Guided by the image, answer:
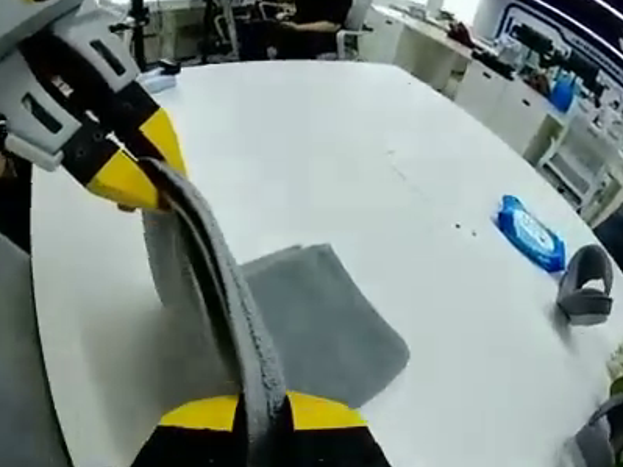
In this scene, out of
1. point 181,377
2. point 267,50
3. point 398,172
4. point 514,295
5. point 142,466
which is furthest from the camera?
point 267,50

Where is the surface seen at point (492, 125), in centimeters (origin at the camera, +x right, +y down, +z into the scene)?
(154.7, -89.1, 236.8)

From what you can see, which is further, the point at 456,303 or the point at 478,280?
the point at 478,280

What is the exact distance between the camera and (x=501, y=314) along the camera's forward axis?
41.2 cm

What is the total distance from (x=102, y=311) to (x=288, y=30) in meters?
2.19

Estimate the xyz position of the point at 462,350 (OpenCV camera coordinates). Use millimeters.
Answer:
(190, 137, 355)

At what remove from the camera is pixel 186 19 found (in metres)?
2.15

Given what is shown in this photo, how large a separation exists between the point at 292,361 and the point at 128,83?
26.6 cm

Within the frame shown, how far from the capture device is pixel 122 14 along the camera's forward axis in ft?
2.17

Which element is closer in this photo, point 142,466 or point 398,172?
point 142,466

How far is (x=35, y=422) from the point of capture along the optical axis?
0.17 m

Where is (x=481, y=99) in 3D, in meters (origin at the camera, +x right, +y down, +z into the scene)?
(1.482, -1.120, 2.371)

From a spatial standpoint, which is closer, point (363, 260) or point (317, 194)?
point (363, 260)

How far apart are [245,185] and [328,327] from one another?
233 millimetres

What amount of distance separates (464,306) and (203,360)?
33.1 cm

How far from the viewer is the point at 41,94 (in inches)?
4.23

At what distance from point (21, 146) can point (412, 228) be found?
471 millimetres

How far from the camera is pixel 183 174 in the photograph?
17.4cm

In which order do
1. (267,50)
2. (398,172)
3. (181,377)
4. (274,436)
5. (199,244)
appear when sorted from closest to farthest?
(274,436), (199,244), (181,377), (398,172), (267,50)

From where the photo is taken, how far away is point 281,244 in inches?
15.57

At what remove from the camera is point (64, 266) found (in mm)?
295

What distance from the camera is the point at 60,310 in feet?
0.85

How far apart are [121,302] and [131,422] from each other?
0.412ft
